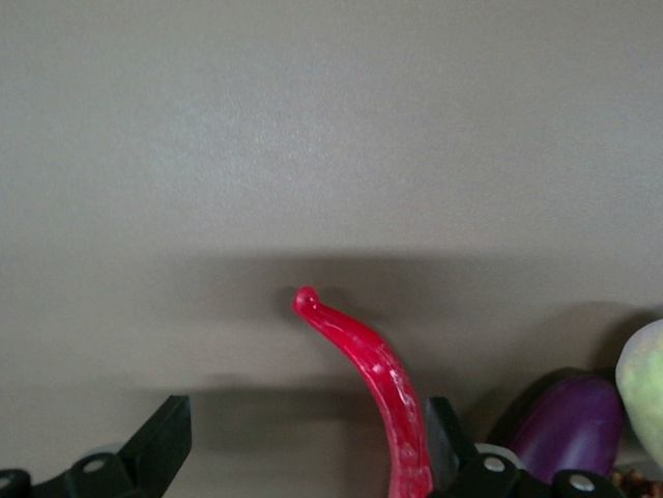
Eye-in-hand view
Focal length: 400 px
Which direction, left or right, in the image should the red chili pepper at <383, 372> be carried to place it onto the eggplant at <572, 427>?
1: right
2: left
1

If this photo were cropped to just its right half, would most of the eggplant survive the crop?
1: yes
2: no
1

